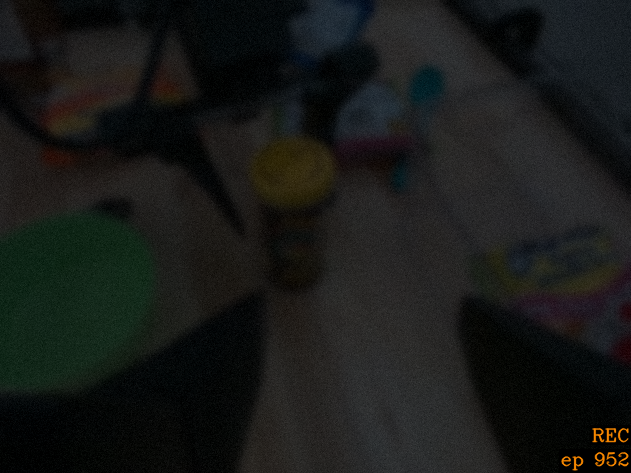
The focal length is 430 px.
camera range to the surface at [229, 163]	39.8 cm.
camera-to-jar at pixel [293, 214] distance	24.8 cm.
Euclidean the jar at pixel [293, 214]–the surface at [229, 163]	17.3 cm.
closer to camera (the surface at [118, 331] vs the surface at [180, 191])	The surface at [118, 331].
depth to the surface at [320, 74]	28.9 cm.
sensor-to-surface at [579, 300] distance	26.9 cm.
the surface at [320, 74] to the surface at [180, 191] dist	16.5 cm.
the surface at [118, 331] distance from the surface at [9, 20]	30.2 cm.
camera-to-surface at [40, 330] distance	29.5 cm.
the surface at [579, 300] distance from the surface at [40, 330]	35.9 cm.
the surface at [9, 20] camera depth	38.2 cm.
